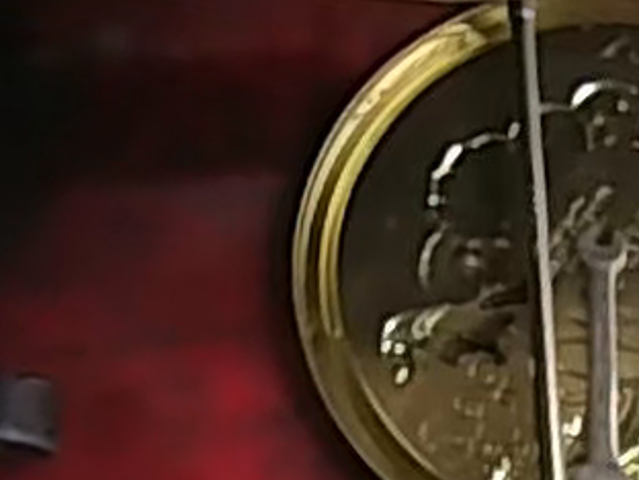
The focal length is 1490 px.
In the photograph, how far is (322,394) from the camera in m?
0.62

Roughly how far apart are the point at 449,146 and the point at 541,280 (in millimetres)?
82

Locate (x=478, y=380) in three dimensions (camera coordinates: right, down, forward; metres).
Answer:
(0.064, 0.057, 0.605)

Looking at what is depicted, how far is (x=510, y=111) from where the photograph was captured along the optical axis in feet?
2.16

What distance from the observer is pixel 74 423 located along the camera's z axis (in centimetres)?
62.3

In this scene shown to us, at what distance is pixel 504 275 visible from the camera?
2.042 ft

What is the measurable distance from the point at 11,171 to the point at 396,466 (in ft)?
0.77

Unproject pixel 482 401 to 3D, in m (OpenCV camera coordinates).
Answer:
(0.066, 0.065, 0.603)

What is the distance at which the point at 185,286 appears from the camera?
0.65 metres

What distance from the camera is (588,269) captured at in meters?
0.62

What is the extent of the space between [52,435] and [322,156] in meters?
0.17

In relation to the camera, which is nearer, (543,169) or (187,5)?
(543,169)

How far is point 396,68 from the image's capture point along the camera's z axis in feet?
2.22

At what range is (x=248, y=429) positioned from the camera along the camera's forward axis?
616mm

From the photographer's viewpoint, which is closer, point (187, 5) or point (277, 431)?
point (277, 431)

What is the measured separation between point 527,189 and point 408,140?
62mm

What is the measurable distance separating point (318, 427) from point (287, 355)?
0.111 ft

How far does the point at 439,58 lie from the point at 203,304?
156 mm

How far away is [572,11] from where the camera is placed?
0.67m

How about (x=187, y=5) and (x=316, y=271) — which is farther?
(x=187, y=5)

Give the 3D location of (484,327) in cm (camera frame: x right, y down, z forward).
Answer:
(6.8, 3.6, 61.3)
